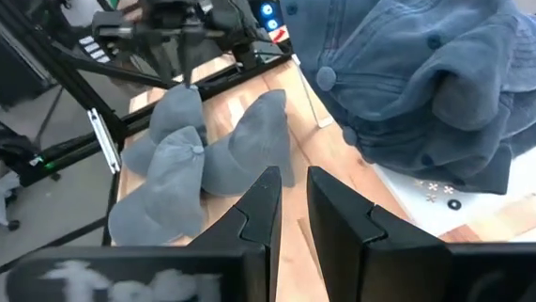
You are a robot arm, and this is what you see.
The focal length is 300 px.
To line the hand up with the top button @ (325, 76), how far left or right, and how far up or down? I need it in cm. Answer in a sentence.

Correction is 2.9 centimeters right and 1.6 centimeters up.

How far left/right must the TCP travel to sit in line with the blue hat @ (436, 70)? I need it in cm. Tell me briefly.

Around 7.3 centimeters right.

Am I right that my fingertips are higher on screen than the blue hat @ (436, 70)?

No.

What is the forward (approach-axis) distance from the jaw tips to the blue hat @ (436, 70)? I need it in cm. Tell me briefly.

Around 5.7 centimeters forward.

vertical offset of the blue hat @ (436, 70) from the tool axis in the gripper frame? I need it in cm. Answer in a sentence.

Move 3.1 centimeters up.

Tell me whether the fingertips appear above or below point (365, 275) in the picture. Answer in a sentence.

The fingertips appear above point (365, 275) in the picture.

